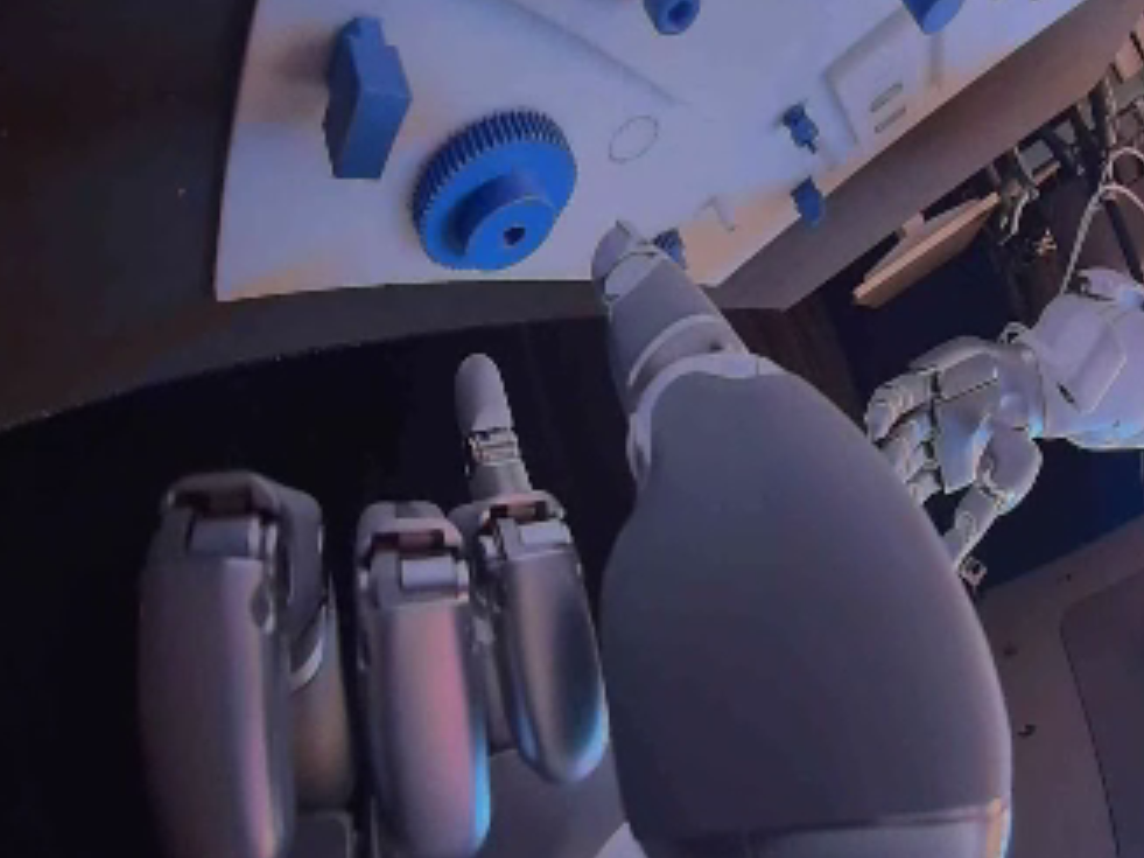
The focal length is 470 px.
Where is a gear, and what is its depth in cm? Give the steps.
Pixel: (498, 190)
Endpoints: (495, 117), (495, 271)
Size in pixels = 271 - 117 = 154 px
True size ~ 4.7 cm
Depth = focal length * true size / size in pixels = 470 * 4.7 / 154 = 14.3 cm
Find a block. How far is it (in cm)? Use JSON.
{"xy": [369, 96], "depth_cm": 8.0}
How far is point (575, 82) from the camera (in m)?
0.14
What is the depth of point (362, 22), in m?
0.09
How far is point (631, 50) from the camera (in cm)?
13.6
